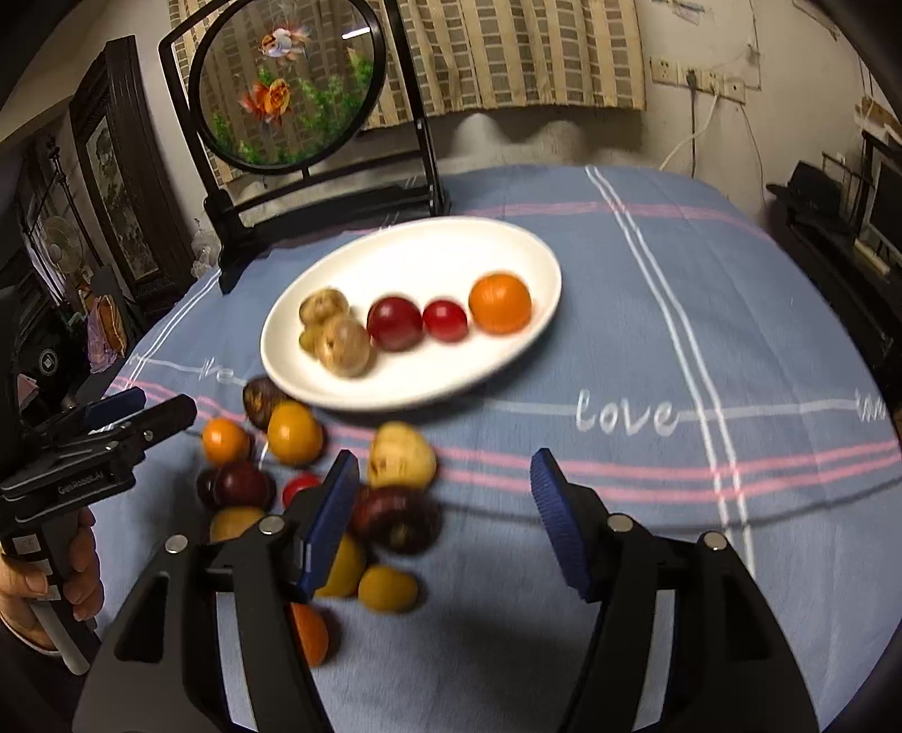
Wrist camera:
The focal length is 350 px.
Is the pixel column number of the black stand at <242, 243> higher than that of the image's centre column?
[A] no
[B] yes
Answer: A
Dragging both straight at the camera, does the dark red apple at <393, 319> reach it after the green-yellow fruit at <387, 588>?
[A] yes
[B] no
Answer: A
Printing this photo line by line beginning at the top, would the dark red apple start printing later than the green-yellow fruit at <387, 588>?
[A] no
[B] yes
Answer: A
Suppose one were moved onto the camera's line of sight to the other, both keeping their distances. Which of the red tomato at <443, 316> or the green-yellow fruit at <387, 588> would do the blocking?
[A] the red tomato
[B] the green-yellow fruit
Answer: B
